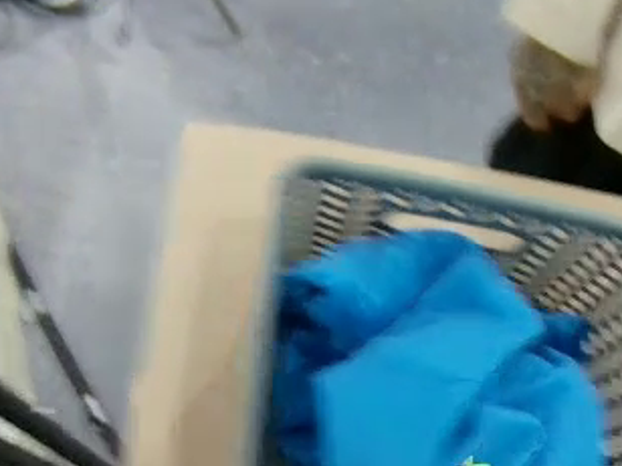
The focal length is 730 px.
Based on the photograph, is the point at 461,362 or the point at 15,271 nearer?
the point at 461,362

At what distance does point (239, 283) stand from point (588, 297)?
0.760ft

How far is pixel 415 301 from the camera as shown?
411 millimetres

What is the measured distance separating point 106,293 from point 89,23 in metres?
0.666

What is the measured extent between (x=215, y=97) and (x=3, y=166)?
47.7 cm

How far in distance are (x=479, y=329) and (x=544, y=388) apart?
0.152 ft

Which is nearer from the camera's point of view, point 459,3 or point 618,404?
point 618,404

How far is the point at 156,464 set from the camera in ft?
1.421

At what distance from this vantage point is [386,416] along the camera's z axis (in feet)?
1.055

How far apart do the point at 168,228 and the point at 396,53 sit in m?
1.286

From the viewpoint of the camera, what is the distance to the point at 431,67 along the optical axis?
1.672 meters

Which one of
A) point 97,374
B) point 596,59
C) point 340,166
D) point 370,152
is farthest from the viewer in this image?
point 97,374

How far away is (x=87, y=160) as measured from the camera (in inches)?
57.84

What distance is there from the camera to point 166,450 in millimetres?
438

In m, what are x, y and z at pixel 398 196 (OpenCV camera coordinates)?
(0.049, -0.021, 0.406)

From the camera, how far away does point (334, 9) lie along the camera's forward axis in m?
1.705

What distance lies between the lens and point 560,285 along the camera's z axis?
0.464 m

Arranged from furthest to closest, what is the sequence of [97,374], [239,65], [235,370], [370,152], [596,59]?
1. [239,65]
2. [97,374]
3. [596,59]
4. [370,152]
5. [235,370]

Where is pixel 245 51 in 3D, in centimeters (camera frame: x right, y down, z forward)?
(-14.6, -41.3, 162.4)

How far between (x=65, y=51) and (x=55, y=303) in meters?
0.601

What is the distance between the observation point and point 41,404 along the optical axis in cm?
125.9

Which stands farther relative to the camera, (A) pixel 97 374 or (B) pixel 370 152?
(A) pixel 97 374

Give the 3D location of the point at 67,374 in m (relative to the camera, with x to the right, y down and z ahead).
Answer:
(-0.450, 0.258, 1.287)
